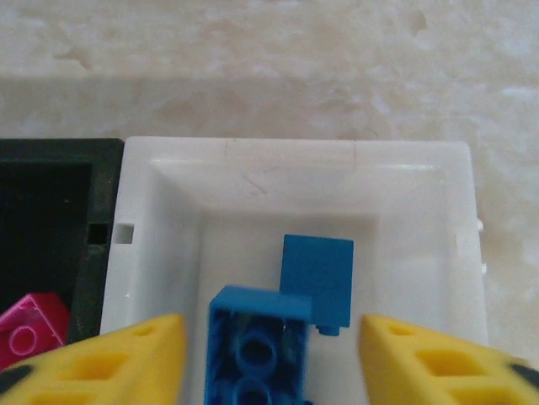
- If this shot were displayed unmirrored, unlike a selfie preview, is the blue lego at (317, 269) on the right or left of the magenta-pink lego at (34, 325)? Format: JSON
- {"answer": "right"}
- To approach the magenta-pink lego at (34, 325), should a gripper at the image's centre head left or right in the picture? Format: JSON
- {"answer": "left"}
